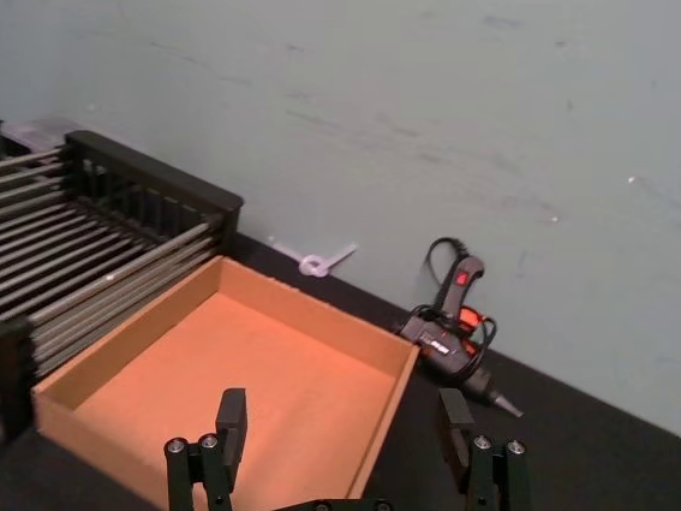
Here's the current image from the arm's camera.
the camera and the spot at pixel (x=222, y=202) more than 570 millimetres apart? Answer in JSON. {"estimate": false}
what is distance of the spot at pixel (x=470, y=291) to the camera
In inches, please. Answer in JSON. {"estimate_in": 18.4}
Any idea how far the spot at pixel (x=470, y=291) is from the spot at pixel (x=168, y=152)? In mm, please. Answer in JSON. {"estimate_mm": 387}
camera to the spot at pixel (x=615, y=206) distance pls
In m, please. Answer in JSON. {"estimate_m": 0.384}
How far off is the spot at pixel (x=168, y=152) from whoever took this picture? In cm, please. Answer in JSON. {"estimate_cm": 57.0}
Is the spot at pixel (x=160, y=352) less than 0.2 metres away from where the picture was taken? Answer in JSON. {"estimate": false}
